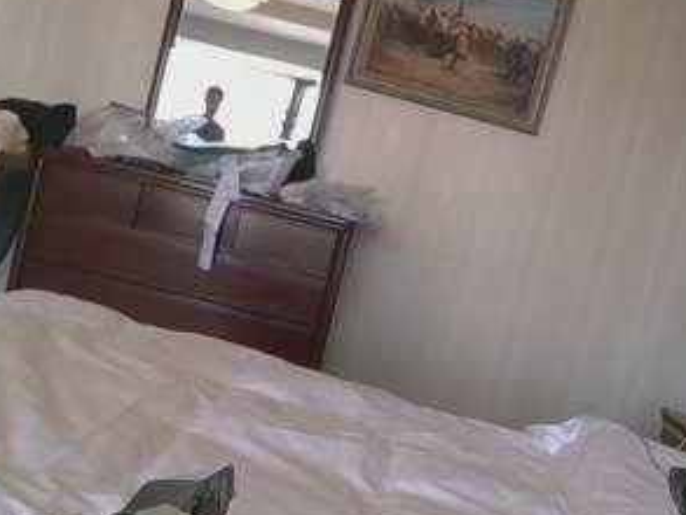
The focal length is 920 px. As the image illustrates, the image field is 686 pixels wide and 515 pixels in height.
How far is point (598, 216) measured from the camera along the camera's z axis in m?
3.728

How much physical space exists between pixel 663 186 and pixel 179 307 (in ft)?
6.557

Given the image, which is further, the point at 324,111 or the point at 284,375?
the point at 324,111

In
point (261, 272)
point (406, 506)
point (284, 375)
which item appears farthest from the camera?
point (261, 272)

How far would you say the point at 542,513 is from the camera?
4.127 feet

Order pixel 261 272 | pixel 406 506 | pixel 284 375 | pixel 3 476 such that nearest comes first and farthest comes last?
pixel 3 476 < pixel 406 506 < pixel 284 375 < pixel 261 272

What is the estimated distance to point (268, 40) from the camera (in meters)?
3.725

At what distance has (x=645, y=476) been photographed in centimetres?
137.2

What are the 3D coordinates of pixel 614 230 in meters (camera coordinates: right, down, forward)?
(1.126, -0.111, 3.727)

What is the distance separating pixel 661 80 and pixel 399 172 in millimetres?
1137

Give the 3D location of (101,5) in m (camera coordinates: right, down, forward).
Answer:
(-0.972, -1.022, 3.811)

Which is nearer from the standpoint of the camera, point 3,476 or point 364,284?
point 3,476

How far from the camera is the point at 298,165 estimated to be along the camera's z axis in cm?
359.1

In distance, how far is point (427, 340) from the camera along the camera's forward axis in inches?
149.84

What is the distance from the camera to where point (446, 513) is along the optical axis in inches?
45.85

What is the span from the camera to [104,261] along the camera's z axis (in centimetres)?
336.1

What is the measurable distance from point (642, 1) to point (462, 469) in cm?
285.9

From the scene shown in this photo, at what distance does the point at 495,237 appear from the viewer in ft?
12.343

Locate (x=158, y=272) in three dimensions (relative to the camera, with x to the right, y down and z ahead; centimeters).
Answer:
(-65.7, 5.6, 335.1)

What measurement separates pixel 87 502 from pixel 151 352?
0.771 metres

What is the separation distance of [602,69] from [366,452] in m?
2.771

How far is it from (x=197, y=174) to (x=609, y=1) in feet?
5.894

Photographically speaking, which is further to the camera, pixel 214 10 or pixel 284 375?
pixel 214 10
